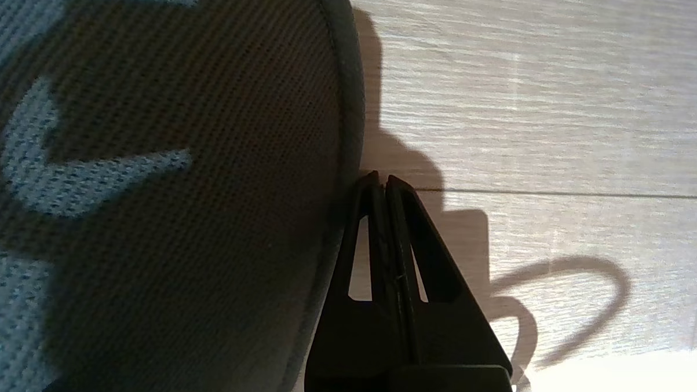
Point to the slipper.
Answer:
[155, 193]

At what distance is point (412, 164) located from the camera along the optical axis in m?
0.12

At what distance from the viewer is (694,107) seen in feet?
0.45

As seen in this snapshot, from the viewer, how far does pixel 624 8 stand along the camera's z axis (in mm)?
123

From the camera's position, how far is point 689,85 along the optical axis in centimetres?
13.4

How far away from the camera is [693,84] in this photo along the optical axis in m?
0.13
